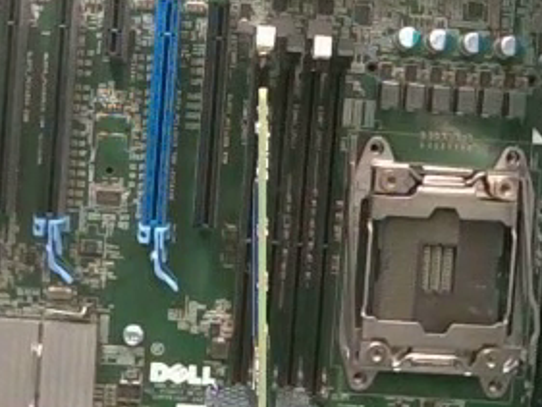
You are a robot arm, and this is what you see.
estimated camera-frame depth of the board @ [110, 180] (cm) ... 30
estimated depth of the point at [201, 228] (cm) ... 30
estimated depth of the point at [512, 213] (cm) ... 31
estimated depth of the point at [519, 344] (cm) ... 32
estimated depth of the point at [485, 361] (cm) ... 32
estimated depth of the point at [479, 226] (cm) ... 31
